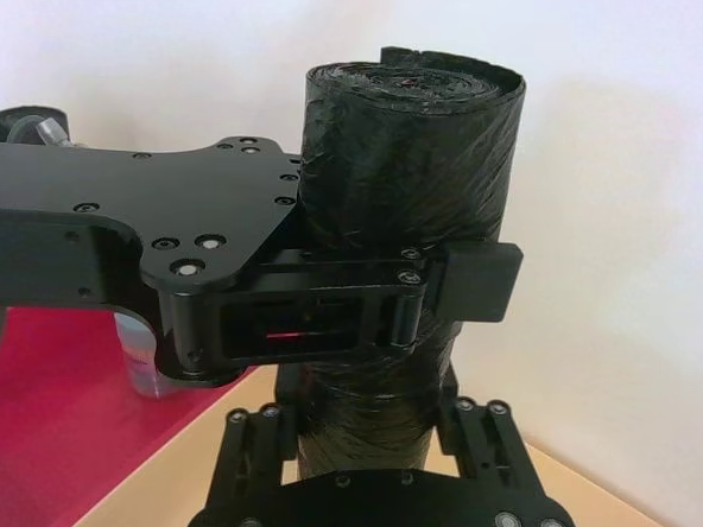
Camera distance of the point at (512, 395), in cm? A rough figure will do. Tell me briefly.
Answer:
The point at (512, 395) has a depth from the camera of 30 cm.
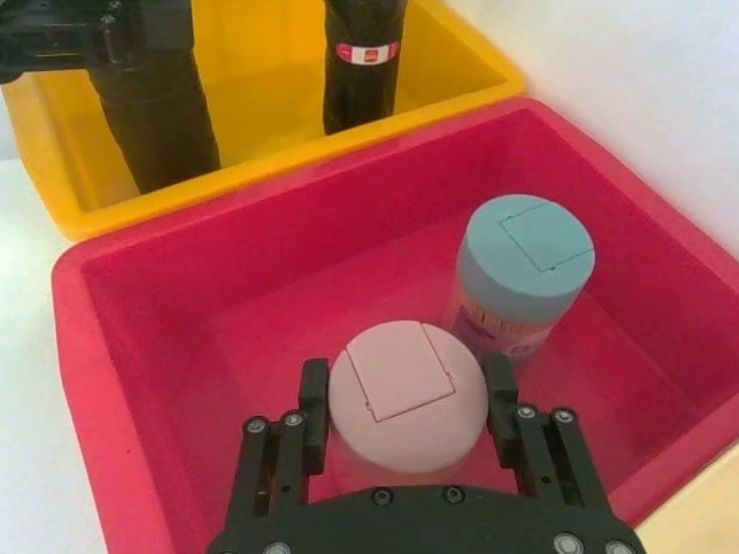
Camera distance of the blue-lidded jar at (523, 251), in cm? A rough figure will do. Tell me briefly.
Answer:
The blue-lidded jar at (523, 251) has a depth from the camera of 19 cm.
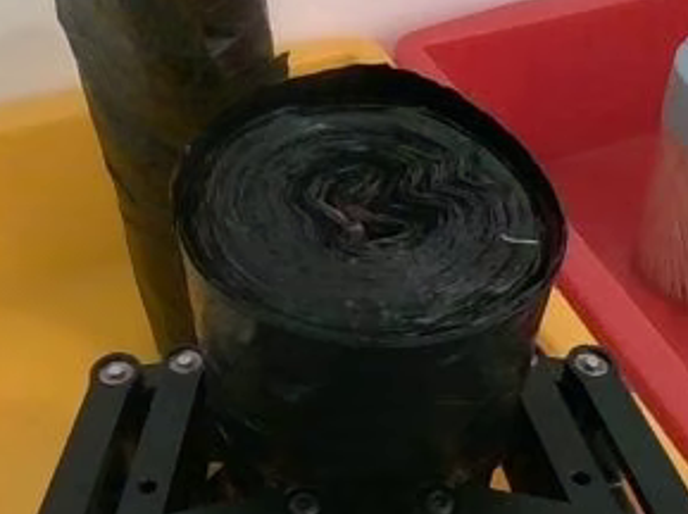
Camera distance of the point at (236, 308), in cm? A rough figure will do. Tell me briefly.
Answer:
The point at (236, 308) has a depth from the camera of 11 cm.
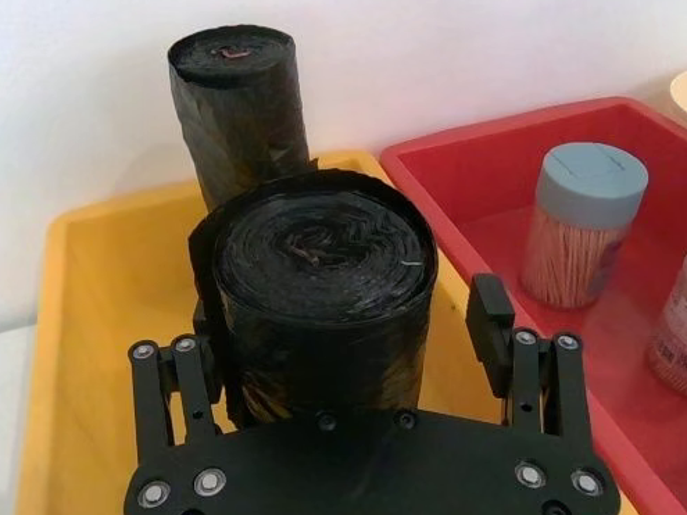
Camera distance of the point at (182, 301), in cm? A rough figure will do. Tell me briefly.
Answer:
The point at (182, 301) has a depth from the camera of 32 cm.
